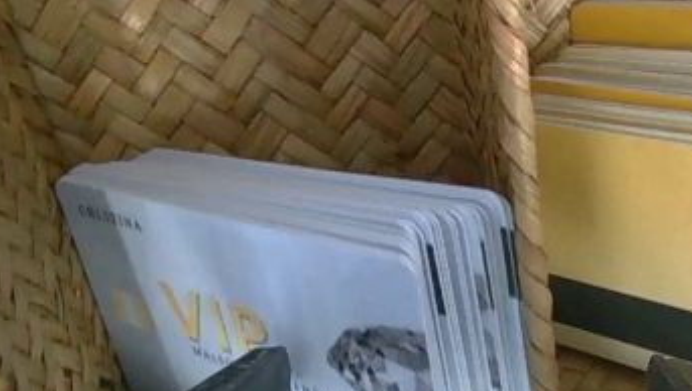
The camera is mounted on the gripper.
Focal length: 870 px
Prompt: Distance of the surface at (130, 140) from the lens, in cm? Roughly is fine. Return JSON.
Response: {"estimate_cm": 18}

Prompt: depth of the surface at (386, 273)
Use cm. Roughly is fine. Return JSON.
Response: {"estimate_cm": 13}

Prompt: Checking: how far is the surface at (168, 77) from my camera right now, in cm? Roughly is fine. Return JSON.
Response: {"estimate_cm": 18}

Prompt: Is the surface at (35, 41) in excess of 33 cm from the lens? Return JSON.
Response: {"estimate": false}

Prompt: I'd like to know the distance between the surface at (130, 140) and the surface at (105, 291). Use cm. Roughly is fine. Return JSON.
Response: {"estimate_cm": 3}

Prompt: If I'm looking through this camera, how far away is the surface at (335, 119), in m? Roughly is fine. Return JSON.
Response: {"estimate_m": 0.18}

